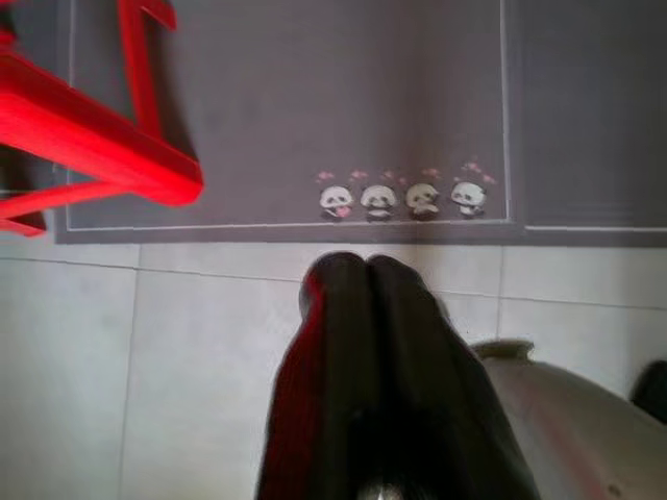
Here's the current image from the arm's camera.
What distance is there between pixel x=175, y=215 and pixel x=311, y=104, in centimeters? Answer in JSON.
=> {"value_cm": 29.1}
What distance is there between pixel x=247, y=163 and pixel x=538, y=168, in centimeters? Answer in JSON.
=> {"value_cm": 44.9}
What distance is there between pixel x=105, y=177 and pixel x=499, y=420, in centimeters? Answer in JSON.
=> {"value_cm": 61.1}
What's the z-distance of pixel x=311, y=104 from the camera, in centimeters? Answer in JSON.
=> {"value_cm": 68.0}
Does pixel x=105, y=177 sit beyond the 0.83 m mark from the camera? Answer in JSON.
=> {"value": false}
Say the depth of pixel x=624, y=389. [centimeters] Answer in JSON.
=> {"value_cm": 59.8}
